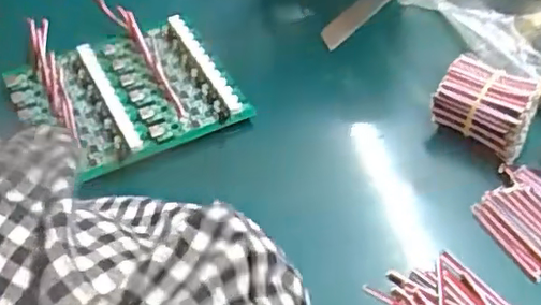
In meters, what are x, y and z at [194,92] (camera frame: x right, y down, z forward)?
(-0.046, -0.037, 0.415)

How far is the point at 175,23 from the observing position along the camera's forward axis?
1.483 ft

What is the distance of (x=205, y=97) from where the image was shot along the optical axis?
1.352ft

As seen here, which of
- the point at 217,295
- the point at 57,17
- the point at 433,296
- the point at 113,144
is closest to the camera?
the point at 217,295

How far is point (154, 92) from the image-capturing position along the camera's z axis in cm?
41.6

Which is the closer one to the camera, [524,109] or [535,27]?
[524,109]

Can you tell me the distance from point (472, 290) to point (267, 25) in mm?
324

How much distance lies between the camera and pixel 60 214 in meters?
0.24

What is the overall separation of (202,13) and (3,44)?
249 millimetres

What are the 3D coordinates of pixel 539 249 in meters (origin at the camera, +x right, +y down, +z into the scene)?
(0.137, 0.050, 0.345)

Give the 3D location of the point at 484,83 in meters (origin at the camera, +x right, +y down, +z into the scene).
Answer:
(0.121, -0.039, 0.380)

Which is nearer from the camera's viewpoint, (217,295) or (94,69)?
(217,295)

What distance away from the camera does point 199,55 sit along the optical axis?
1.419ft

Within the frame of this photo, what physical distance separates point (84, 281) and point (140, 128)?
0.18 metres

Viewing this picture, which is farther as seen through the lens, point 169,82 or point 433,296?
point 169,82

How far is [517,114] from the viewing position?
0.36 m

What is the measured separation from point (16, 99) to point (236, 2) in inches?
9.49

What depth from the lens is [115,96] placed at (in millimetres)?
411

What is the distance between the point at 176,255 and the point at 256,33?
1.314 ft

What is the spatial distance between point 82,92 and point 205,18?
22.3 centimetres

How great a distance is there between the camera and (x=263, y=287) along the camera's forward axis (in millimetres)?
233

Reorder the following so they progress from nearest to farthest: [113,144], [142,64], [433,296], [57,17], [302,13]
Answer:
1. [433,296]
2. [113,144]
3. [142,64]
4. [302,13]
5. [57,17]

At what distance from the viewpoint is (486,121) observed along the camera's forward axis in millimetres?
374
